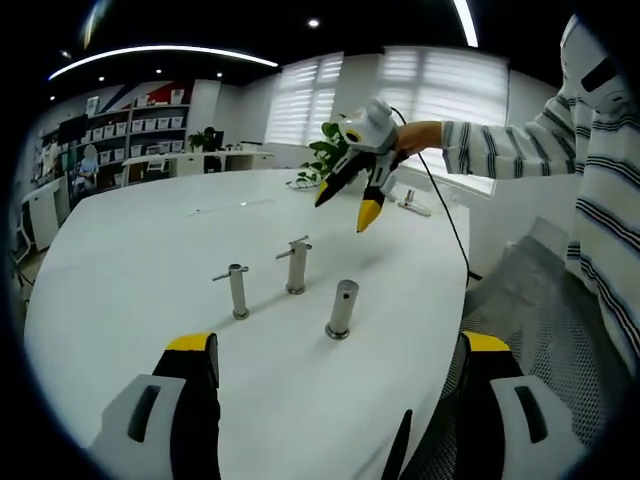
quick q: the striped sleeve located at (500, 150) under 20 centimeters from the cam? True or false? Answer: false
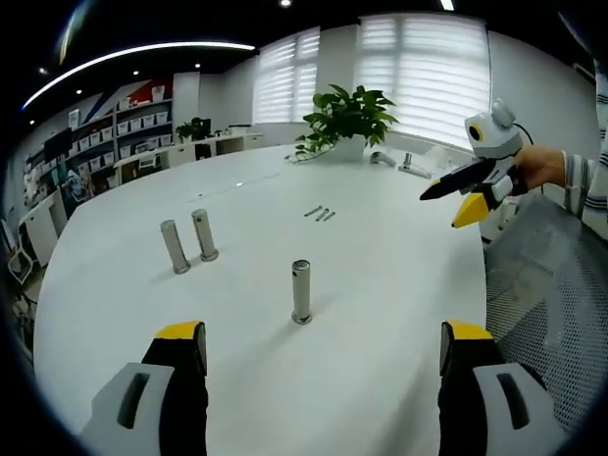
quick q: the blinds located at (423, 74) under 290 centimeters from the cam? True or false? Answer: true
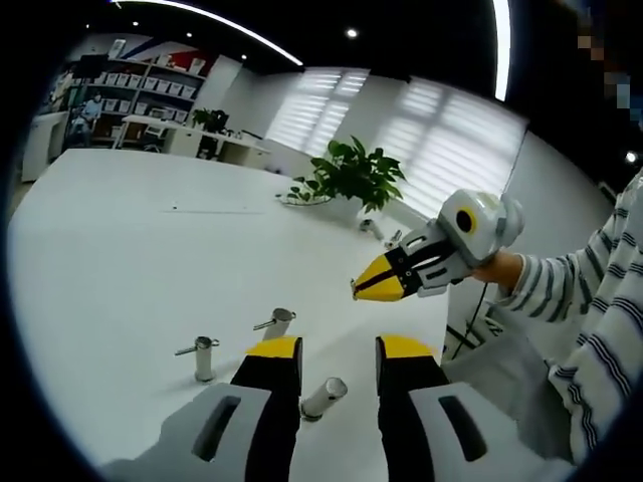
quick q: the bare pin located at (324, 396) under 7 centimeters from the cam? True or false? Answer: false
